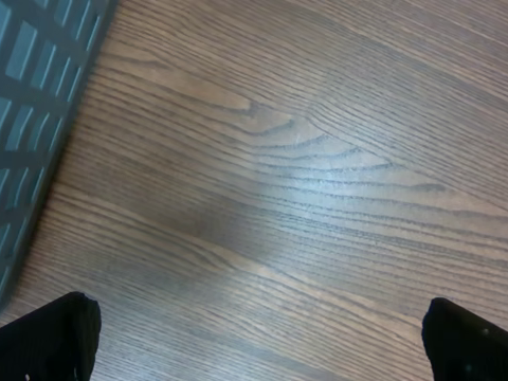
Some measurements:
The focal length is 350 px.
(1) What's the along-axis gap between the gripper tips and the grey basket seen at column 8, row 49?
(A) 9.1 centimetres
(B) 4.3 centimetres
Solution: (A)
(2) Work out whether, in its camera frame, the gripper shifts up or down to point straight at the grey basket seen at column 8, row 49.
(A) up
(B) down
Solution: (A)
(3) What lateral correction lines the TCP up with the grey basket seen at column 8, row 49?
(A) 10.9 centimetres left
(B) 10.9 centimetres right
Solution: (A)
